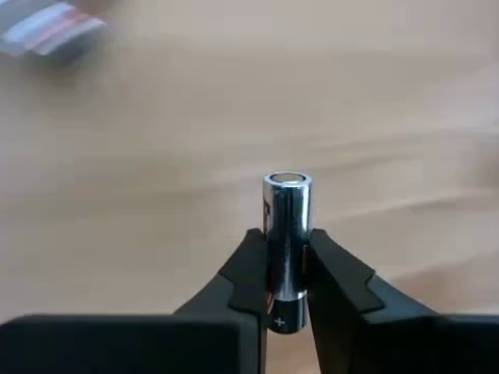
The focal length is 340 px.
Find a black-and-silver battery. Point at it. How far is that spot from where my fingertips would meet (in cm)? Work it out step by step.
Where the fingertips would meet: at (290, 248), depth ≈ 11.0 cm
Black-and-silver battery: at (288, 185), depth ≈ 9.0 cm
Forward = object depth − fingertip depth = 9.0 − 11.0 = -2.0 cm
Right of the fingertips ≈ -0.2 cm
Down from the fingertips ≈ -2.0 cm
Total distance = √(forward² + right² + down²) = √((-2.0)² + (-0.2)² + (-2.0)²) = 2.8 cm
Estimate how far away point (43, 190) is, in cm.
13.5
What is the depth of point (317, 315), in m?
0.086
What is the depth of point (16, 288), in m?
0.133
